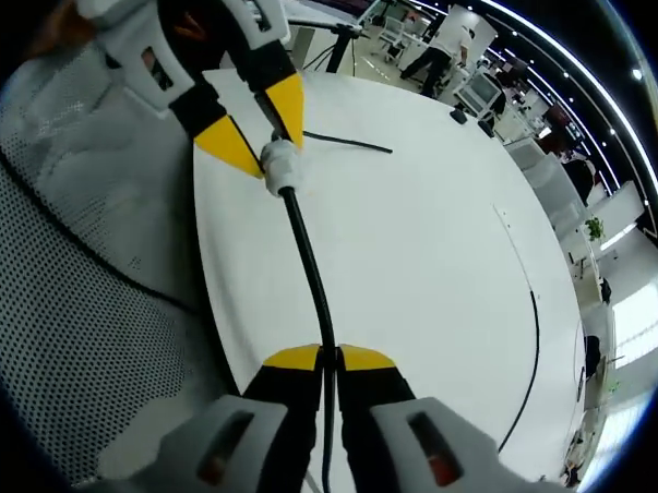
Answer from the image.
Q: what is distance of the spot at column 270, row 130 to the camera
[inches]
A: Maybe 11.6 inches.
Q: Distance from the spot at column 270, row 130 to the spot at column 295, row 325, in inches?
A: Somewhere around 10.3 inches.
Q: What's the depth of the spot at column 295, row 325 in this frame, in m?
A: Maybe 0.198 metres.
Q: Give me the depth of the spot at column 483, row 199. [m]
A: It's about 0.427 metres away.
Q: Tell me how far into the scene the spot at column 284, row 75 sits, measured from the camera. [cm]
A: Its depth is about 8.8 centimetres.
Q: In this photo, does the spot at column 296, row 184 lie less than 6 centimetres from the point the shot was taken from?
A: nope
